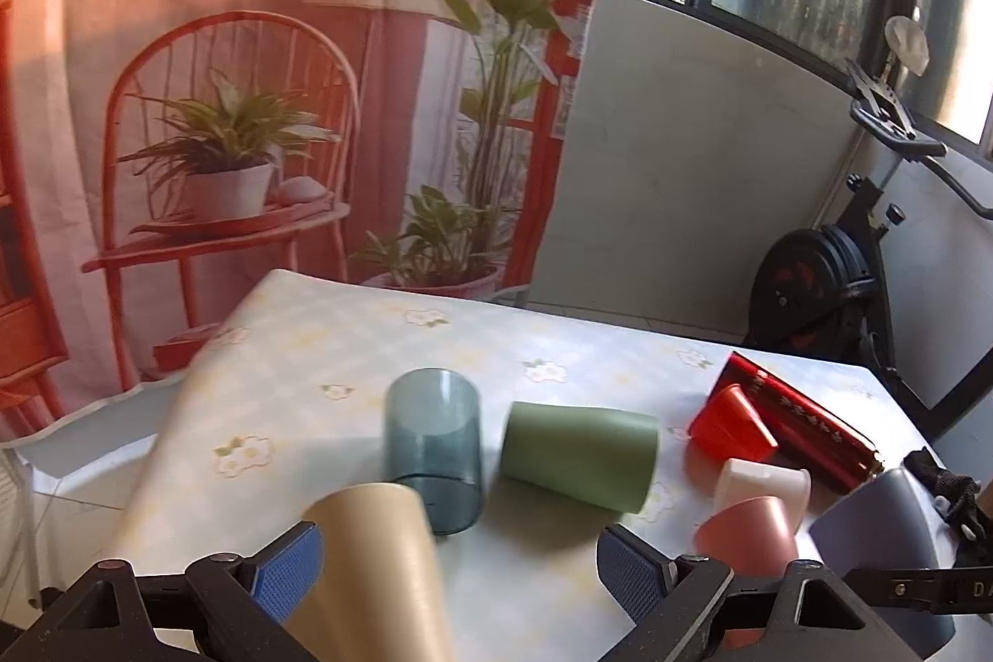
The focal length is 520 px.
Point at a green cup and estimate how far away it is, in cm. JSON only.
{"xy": [579, 457], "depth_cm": 33.0}
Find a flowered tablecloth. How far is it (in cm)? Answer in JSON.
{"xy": [304, 357], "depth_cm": 44.6}
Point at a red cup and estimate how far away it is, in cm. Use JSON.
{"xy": [731, 422], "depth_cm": 38.9}
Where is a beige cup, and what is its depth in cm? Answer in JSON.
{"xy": [380, 577], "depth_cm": 23.4}
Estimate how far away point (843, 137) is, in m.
1.119
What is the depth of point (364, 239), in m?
0.904
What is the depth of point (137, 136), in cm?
53.8
